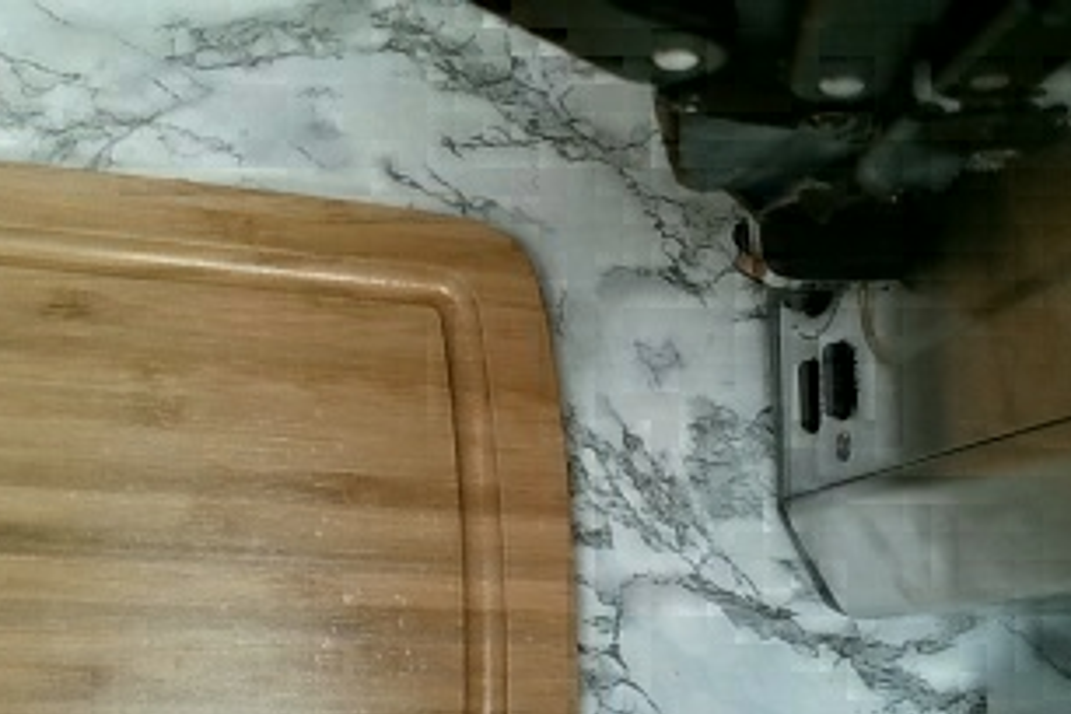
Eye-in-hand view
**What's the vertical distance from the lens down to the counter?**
Roughly 26.9 cm

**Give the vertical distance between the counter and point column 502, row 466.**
Roughly 1.7 cm

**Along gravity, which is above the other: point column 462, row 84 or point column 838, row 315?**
Point column 838, row 315

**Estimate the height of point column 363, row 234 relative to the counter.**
Roughly 1.6 cm

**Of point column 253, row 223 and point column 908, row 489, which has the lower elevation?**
Point column 253, row 223

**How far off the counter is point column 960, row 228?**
Roughly 11.2 cm

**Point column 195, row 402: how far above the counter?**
Roughly 1.8 cm

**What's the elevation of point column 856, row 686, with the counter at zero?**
Roughly 0.0 cm

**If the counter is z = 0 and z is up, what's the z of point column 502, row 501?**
Roughly 1.7 cm

